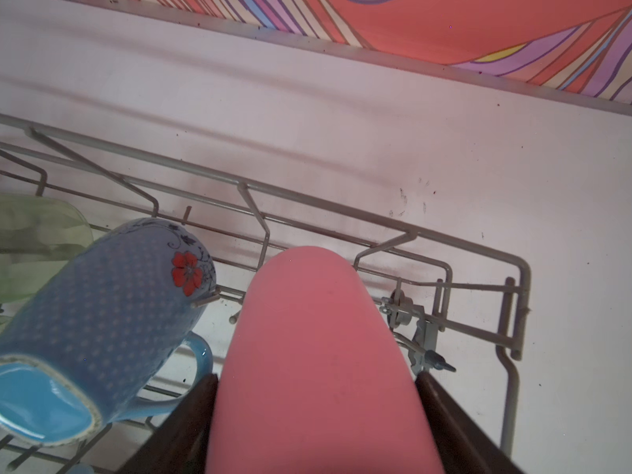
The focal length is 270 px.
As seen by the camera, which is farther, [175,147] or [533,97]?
[533,97]

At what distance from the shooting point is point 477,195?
1.046 ft

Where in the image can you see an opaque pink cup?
(309,328)

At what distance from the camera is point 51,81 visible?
1.006 ft

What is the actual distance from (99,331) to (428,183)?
1.055 ft

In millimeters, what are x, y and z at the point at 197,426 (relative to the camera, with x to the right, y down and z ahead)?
(-35, 52, 78)

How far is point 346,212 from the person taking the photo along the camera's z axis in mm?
133

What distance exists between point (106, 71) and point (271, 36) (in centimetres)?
20.6

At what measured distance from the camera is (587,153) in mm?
337

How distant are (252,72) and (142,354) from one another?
0.313m

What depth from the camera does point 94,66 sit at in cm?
31.3

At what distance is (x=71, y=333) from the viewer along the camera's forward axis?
10.9 cm

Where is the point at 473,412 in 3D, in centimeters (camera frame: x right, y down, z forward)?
(16.6, 17.3, 28.2)

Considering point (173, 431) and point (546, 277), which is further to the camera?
point (546, 277)

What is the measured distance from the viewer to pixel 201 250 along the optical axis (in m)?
0.187

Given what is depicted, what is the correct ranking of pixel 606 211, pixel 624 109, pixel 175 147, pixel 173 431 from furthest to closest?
pixel 624 109
pixel 606 211
pixel 175 147
pixel 173 431

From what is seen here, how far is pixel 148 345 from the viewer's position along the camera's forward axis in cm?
13.6

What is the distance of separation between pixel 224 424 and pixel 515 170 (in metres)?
0.392
